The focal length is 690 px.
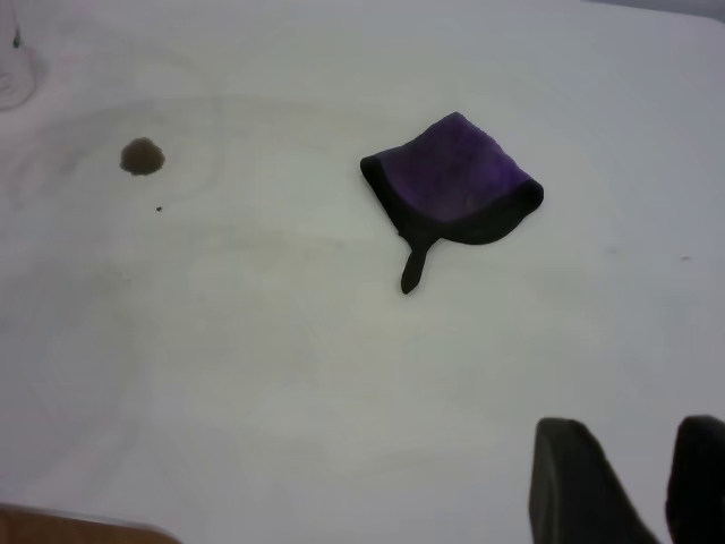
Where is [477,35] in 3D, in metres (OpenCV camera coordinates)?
(0.120, -0.241, 0.689)

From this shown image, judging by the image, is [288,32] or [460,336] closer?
[460,336]

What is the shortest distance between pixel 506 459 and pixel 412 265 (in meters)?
0.163

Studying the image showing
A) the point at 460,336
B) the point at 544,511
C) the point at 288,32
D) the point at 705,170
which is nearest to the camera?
the point at 544,511

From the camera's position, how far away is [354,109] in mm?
632

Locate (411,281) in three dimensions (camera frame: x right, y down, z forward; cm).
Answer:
(4.3, 0.3, 53.9)

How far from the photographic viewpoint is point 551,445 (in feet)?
0.361

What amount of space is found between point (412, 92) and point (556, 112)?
13.4 cm

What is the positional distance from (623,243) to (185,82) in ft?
1.355

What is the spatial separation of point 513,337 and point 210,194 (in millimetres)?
272

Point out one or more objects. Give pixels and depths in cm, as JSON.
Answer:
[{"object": "rag", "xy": [453, 183], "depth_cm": 57.6}]

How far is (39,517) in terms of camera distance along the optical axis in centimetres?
44.2

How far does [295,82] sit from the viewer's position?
0.647 meters

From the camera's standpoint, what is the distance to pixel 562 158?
24.09 inches

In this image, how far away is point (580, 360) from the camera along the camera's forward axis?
20.14 inches

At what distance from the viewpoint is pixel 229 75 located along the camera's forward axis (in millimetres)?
648

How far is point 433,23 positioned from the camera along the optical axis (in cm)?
69.6

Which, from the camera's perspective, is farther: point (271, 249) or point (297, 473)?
point (271, 249)
